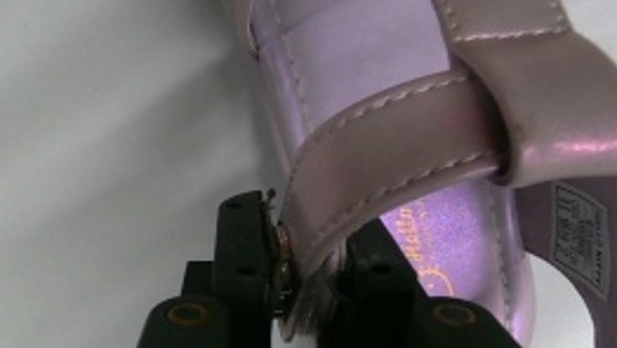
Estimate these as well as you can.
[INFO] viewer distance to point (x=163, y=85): 124 mm
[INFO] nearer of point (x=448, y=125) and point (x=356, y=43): point (x=448, y=125)
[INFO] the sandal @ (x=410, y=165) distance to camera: 71 mm
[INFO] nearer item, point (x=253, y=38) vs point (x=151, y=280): point (x=253, y=38)
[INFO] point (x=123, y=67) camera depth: 122 mm
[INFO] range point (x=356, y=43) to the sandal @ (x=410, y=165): 49 mm
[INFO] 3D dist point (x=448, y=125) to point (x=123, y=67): 84 mm
